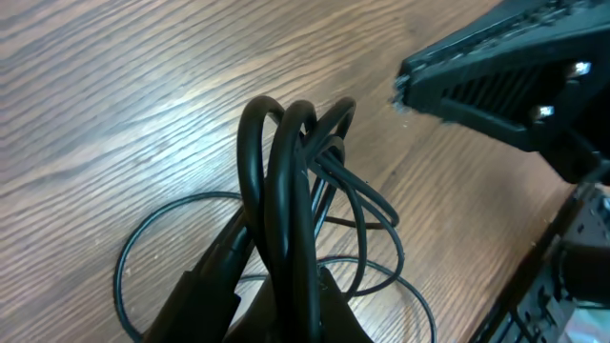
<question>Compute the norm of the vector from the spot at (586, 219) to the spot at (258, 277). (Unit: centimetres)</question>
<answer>43.1</answer>
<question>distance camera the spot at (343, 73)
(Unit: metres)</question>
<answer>0.317</answer>
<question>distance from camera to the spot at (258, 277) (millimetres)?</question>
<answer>256</answer>
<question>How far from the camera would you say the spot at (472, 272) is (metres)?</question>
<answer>0.346</answer>
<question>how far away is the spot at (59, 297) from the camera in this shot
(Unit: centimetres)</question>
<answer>20.7</answer>
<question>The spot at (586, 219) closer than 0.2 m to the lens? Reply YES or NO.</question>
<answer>NO</answer>
